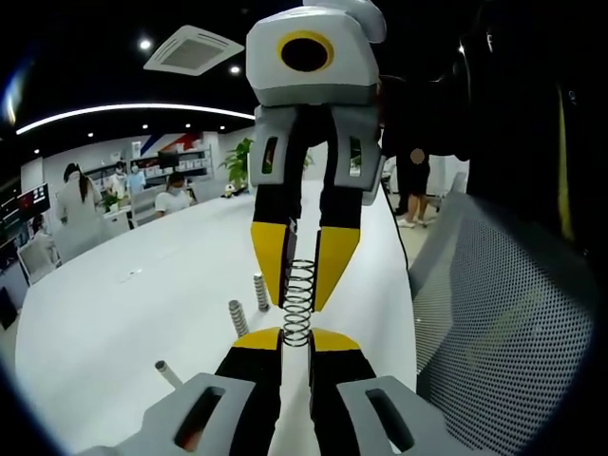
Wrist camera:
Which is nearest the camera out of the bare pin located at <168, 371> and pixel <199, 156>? Should be the bare pin located at <168, 371>.
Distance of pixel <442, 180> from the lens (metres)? I'd estimate 3.25 metres.
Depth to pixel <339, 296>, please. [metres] It's 0.29 metres away.
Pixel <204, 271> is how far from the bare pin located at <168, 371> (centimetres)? Around 29 centimetres, point to point.
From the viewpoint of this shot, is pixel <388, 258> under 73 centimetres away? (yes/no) Yes.
